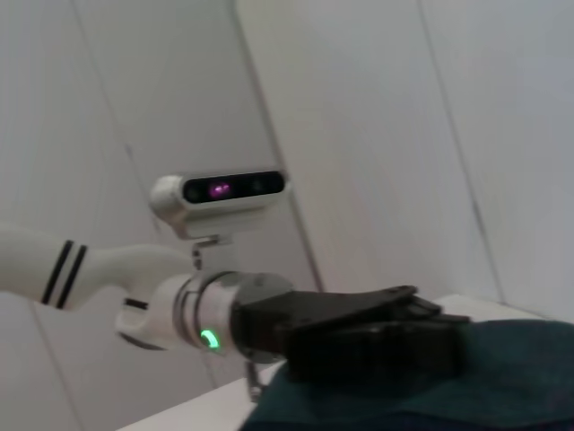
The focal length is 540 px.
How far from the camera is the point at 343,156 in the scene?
3.309 feet

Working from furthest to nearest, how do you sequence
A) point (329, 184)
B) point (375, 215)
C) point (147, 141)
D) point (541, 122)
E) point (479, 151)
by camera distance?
point (147, 141) → point (329, 184) → point (375, 215) → point (479, 151) → point (541, 122)

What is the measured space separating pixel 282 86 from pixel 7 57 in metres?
0.644

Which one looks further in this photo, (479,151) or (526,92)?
(479,151)

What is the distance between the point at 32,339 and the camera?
53.54 inches

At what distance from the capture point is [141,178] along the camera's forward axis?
53.11 inches

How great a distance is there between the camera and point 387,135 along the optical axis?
0.823 meters

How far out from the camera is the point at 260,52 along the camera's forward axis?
1250mm

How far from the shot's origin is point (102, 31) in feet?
4.239

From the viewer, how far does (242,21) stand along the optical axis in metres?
1.292

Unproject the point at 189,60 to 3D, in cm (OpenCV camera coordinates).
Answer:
(-25.2, -38.4, 133.3)

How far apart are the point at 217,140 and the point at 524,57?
0.936 m

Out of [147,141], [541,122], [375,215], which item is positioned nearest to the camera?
[541,122]

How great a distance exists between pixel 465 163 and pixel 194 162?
0.835 m

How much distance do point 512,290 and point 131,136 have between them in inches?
38.40

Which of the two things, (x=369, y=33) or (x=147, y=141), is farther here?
(x=147, y=141)

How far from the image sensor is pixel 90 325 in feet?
4.526

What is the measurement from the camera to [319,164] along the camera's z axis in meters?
1.152

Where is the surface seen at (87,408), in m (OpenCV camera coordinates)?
(-0.528, 0.490, 1.410)

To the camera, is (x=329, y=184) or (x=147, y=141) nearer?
(x=329, y=184)

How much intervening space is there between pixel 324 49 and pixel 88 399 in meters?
1.066

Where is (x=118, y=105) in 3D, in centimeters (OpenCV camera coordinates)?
(-42.0, -27.1, 131.8)

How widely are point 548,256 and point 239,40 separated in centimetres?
97.5
